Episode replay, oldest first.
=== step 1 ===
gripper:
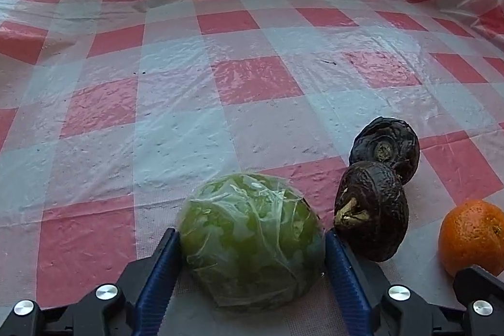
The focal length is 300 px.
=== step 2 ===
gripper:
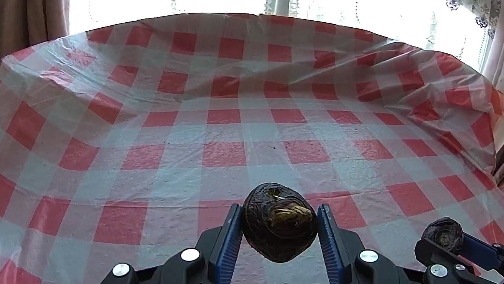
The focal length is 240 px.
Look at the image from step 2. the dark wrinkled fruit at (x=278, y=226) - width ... 4 centimeters
